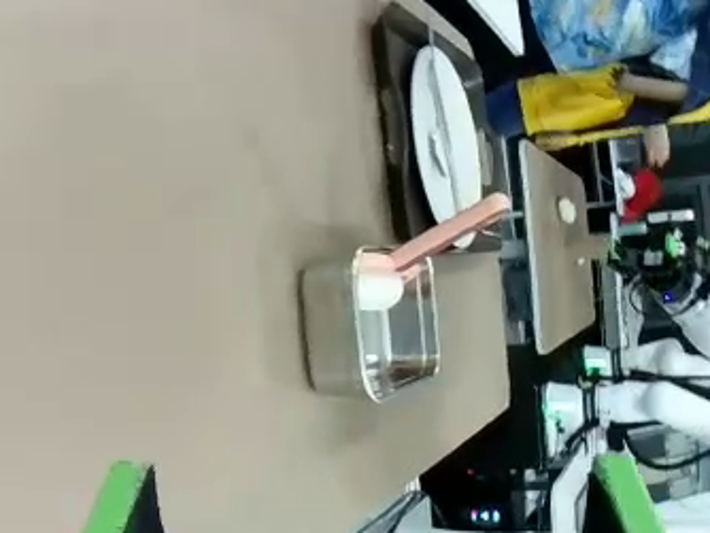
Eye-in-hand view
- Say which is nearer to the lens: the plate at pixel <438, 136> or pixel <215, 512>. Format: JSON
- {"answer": "pixel <215, 512>"}
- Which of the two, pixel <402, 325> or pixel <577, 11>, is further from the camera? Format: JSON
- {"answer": "pixel <577, 11>"}
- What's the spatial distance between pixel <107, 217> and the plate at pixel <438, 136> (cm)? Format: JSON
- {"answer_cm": 60.3}
